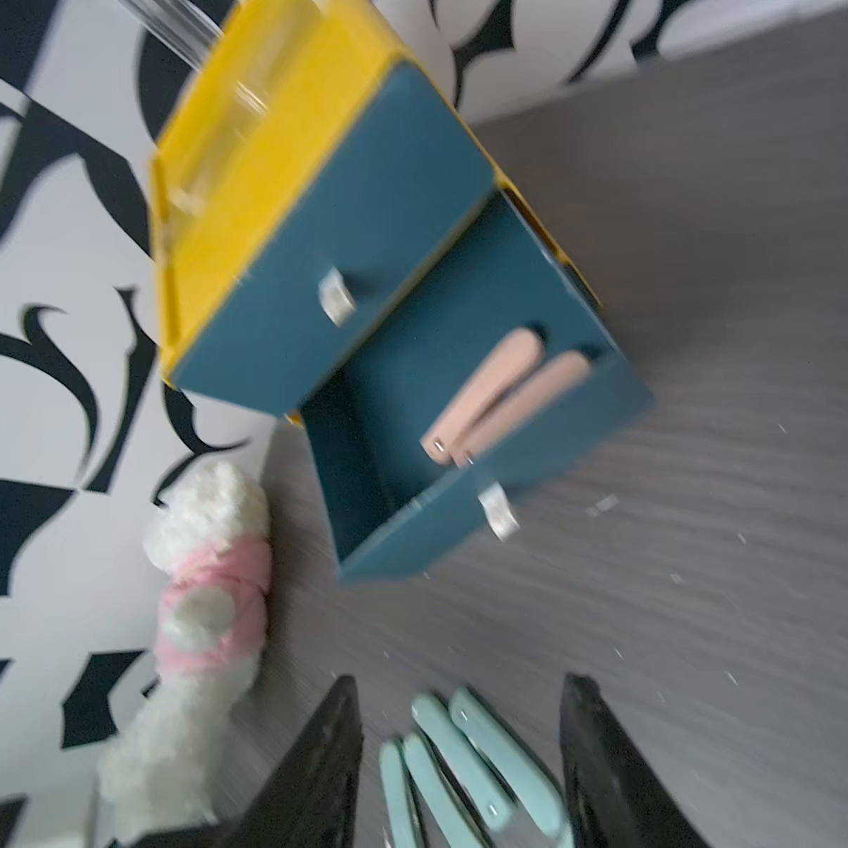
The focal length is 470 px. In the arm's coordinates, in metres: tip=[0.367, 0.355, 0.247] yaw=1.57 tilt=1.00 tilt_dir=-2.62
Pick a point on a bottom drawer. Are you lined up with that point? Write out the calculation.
Bottom drawer: at (437, 340)
Where the gripper would land if it went straight down: (477, 697)
Offset right in the picture ≈ -0.136 m
Offset up in the picture ≈ 0.183 m
Picture right, in the arm's axes = (cos(yaw), sin(yaw)) = (cos(1.57), sin(1.57)) = (0.001, 1.000)
Picture up, in the arm's axes = (-sin(yaw), cos(yaw)) = (-1.000, 0.001)
Move = offset right × picture right + offset up × picture up = -0.136 × (0.001, 1.000) + 0.183 × (-1.000, 0.001) = (-0.183, -0.136) m
New position = tip + move = (0.367, 0.355) + (-0.183, -0.136) = (0.184, 0.219) m
Distance to move = √((-0.183)² + (-0.136)²) = 0.228 m
Lined up (within 0.02 m)? 0.228 ≥ 0.02, so no
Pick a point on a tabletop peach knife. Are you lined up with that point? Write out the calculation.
Tabletop peach knife: at (517, 351)
Where the gripper would land if it went straight down: (477, 697)
Offset right in the picture ≈ -0.066 m, after correcting for the viewing angle (in raw pixels, the point is right of the landing spot)
Offset up in the picture ≈ 0.150 m
Picture right, in the arm's axes = (cos(yaw), sin(yaw)) = (cos(1.57), sin(1.57)) = (0.001, 1.000)
Picture up, in the arm's axes = (-sin(yaw), cos(yaw)) = (-1.000, 0.001)
Move = offset right × picture right + offset up × picture up = -0.066 × (0.001, 1.000) + 0.150 × (-1.000, 0.001) = (-0.150, -0.066) m
New position = tip + move = (0.367, 0.355) + (-0.150, -0.066) = (0.217, 0.289) m
Distance to move = √((-0.150)² + (-0.066)²) = 0.164 m
Lined up (within 0.02 m)? 0.164 ≥ 0.02, so no
